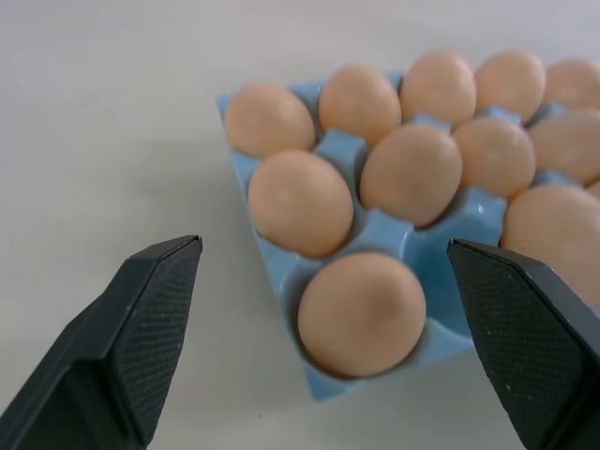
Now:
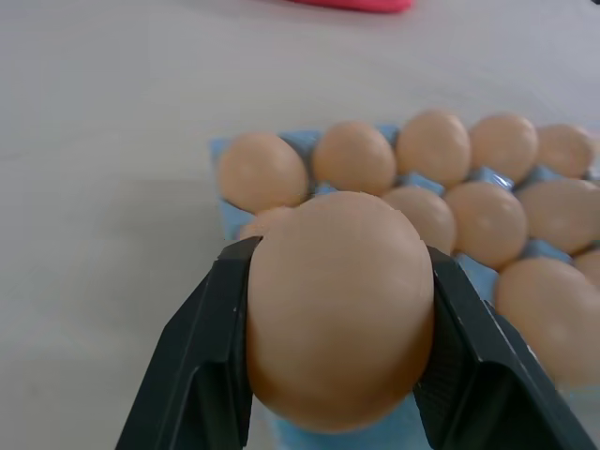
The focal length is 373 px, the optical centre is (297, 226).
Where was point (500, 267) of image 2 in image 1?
[511, 196]
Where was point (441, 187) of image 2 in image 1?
[447, 125]
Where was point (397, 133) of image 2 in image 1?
[401, 78]
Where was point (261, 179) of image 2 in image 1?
[268, 127]
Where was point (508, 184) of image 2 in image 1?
[518, 119]
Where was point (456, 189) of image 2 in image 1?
[463, 126]
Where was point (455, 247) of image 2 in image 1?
[462, 179]
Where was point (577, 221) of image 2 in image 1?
[589, 151]
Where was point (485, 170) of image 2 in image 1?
[492, 107]
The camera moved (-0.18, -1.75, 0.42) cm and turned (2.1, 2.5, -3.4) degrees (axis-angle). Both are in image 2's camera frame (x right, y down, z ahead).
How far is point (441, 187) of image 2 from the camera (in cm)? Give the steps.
Match in image 1: (447, 125)
Lens distortion: small
With the camera's turn undone = (447, 125) rotated by (-2.1, -2.5, 3.4) degrees = (432, 149)
Parallax in y = 149 − 187 = -38 px
Pixels from centre = 149 − 226 = -77 px
Depth = (focal length × move down − pixels from centre × move ahead) ÷ parallax = (373 × (-1.75) − (-77) × 0.42) ÷ (-38) = (-652.75 − (-32.34)) ÷ (-38) = -620.41 ÷ (-38) = 16.3 cm
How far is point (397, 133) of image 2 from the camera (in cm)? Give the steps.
Match in image 1: (401, 78)
Lens distortion: small
With the camera's turn undone = (401, 78) rotated by (-2.1, -2.5, 3.4) degrees = (390, 101)
Parallax in y = 101 − 133 = -32 px
Pixels from centre = 101 − 226 = -125 px
Depth = (focal length × move down − pixels from centre × move ahead) ÷ parallax = (373 × (-1.75) − (-125) × 0.42) ÷ (-32) = (-652.75 − (-52.5)) ÷ (-32) = -600.25 ÷ (-32) = 18.8 cm
